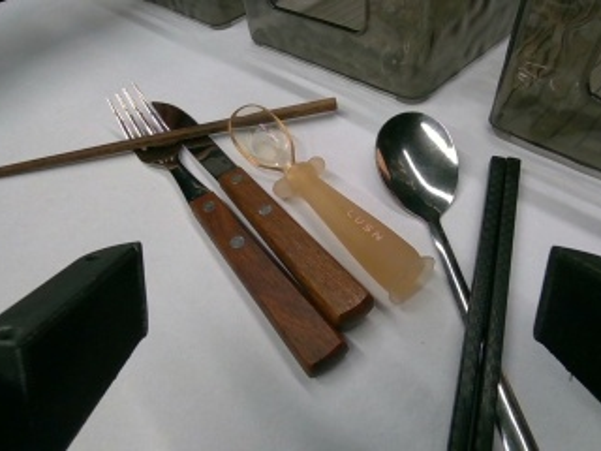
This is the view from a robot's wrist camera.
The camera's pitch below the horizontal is 49°.
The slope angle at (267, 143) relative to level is 5°.
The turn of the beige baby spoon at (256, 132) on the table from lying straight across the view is 61°.
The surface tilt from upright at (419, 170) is 67°.
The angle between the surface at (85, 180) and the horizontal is 0°.
